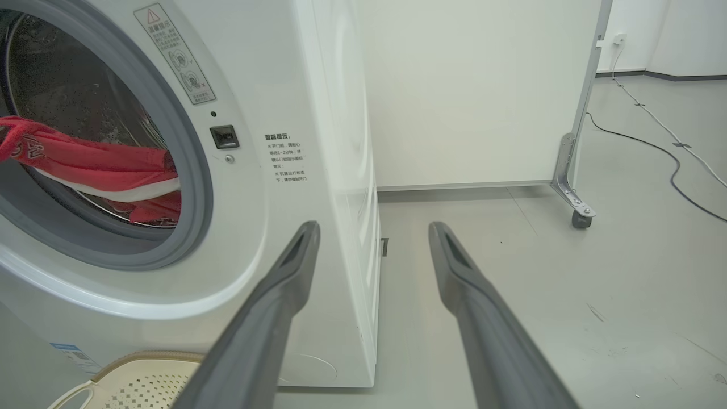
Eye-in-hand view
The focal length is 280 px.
Given the blue sticker near [71, 349] and the printed notice near [287, 159], the farther one from the lens is the blue sticker.
The washing machine near [256, 91] sits 207 millimetres from the camera.
Of the clothes near [85, 165] and the warning sticker near [175, 53], the one in front from the camera's view is the warning sticker.
The actual distance between the printed notice near [287, 159] and the washing machine near [256, 91] is close to 55 millimetres.
Straight-line distance, the clothes near [85, 165] to pixel [426, 82]: 711 millimetres.
